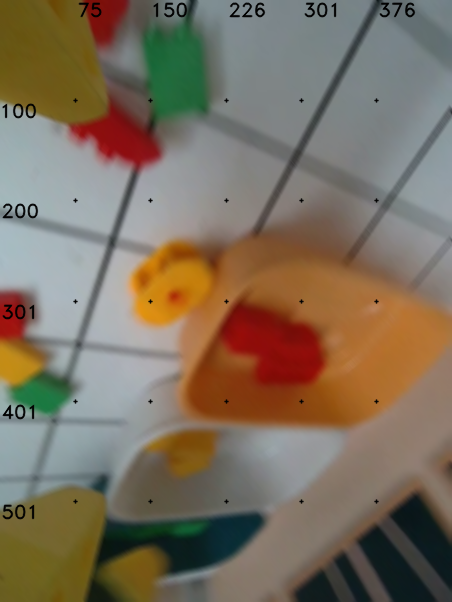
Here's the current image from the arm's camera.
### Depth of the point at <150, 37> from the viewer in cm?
Approximately 18.4 centimetres

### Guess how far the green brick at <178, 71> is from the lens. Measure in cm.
Approximately 19.5 centimetres

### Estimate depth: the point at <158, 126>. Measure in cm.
Approximately 22.3 centimetres

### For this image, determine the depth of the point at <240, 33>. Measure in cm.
Approximately 20.6 centimetres

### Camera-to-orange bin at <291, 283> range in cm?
Approximately 32.7 centimetres

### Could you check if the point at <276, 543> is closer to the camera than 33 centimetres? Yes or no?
No

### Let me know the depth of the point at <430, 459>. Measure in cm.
Approximately 43.3 centimetres

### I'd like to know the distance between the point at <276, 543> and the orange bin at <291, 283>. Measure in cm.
Approximately 52.1 centimetres

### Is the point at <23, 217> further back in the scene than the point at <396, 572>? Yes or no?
No

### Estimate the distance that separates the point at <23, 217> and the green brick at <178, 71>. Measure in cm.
Approximately 12.9 centimetres

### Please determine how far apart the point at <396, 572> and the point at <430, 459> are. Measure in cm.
Approximately 14.6 centimetres

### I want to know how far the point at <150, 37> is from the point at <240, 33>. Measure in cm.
Approximately 5.4 centimetres

